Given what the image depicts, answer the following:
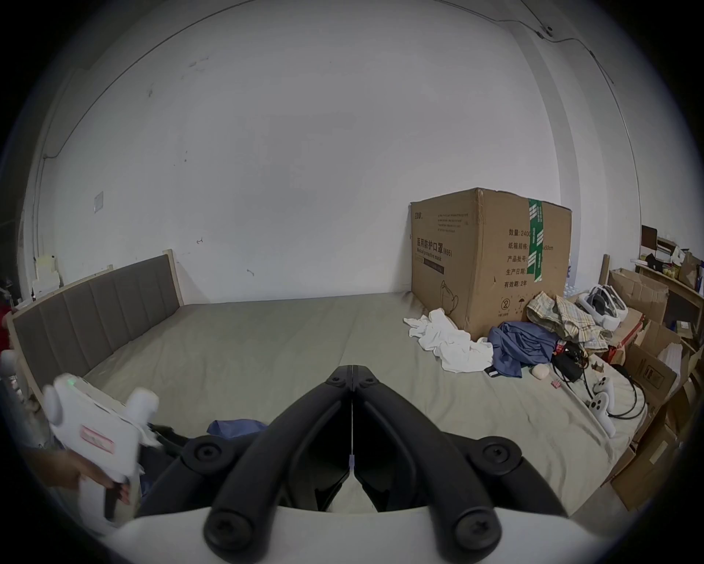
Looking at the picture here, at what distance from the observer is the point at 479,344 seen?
0.532 m

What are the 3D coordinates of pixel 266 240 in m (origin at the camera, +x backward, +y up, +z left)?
(-1.082, 0.236, 0.475)

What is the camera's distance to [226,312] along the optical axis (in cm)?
98.1

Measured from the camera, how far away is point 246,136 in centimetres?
90.3

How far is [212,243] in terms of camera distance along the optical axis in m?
1.063

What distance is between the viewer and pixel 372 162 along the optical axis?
0.993 meters

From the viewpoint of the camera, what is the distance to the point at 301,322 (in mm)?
855

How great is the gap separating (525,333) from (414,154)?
101.5 centimetres

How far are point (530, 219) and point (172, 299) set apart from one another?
6.027ft

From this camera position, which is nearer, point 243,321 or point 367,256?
point 243,321

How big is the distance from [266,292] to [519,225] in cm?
124.0

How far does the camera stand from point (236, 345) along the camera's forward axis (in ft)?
2.202

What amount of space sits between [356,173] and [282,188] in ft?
1.332

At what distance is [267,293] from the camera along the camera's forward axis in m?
1.163

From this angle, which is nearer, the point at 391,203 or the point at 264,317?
the point at 264,317

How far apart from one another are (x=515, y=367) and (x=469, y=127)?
1.319 m

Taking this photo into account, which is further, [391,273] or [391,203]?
[391,273]

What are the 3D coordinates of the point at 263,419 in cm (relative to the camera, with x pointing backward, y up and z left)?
(-37.4, -30.4, 19.7)

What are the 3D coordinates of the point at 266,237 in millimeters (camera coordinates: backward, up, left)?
(-1078, 254, 472)

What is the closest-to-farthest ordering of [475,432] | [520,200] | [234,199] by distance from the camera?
[475,432]
[520,200]
[234,199]

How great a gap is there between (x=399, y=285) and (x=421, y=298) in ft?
0.672

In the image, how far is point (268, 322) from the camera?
858 mm

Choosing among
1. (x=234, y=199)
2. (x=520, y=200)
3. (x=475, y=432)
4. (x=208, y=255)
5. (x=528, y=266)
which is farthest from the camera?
(x=208, y=255)
